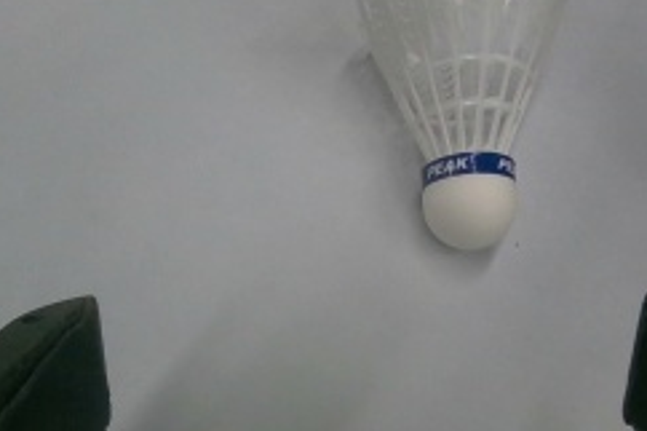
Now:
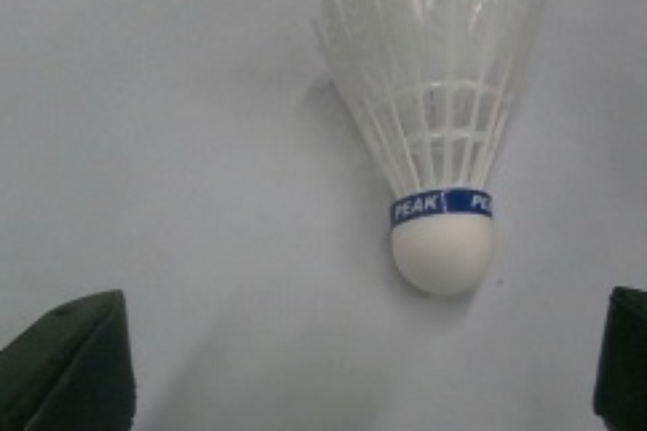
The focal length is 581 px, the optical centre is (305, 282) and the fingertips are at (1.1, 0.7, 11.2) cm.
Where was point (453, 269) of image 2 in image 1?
[477, 225]
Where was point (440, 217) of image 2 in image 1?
[469, 177]
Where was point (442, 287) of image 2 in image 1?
[467, 243]
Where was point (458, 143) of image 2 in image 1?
[488, 111]
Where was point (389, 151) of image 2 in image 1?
[423, 117]
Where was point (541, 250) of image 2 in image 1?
[555, 219]
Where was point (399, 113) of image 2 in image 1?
[435, 82]
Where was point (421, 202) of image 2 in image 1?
[452, 162]
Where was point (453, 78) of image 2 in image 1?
[486, 52]
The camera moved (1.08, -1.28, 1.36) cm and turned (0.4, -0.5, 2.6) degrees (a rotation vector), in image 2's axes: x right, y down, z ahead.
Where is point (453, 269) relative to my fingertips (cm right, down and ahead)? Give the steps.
Match in image 1: (477, 225)
Lens distortion: small
With the camera's turn undone = (477, 225) rotated by (-0.4, 0.5, -2.6) degrees = (480, 221)
Shift in y = 221 - 269 = -48 px
Pixels from centre = 221 - 282 = -61 px
Depth = (focal length × move down - pixels from centre × move ahead) / shift = (581 × (-1.28) - (-61) × 1.36) / (-48) = (-743.68 - (-82.96)) / (-48) = -660.72 / (-48) = 13.8 cm
Right of the camera = (x - centre x) × depth / focal length = (453 - 305) × 13.8 / 581 = 3.5 cm
Down from the camera = (y - centre y) × depth / focal length = (269 - 282) × 13.8 / 581 = -0.3 cm
Offset = (right, down, depth) - fingertips = (3.5, -0.3, 13.8) - (1.1, 0.7, 11.2) = (2.4, -1.0, 2.6) cm
Between the fingers? no
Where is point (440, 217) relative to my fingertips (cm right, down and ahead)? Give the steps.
Match in image 1: (469, 177)
Lens distortion: small
With the camera's turn undone = (469, 177) rotated by (-0.4, 0.5, -2.6) degrees = (469, 173)
Shift in y = 173 - 217 = -44 px
Pixels from centre = 173 - 282 = -109 px
Depth = (focal length × move down - pixels from centre × move ahead) / shift = (581 × (-1.28) - (-109) × 1.36) / (-44) = (-743.68 - (-148.24)) / (-44) = -595.44 / (-44) = 13.5 cm
Right of the camera = (x - centre x) × depth / focal length = (440 - 305) × 13.5 / 581 = 3.1 cm
Down from the camera = (y - centre y) × depth / focal length = (217 - 282) × 13.5 / 581 = -1.5 cm
Offset = (right, down, depth) - fingertips = (3.1, -1.5, 13.5) - (1.1, 0.7, 11.2) = (2.0, -2.2, 2.3) cm
Between the fingers? no
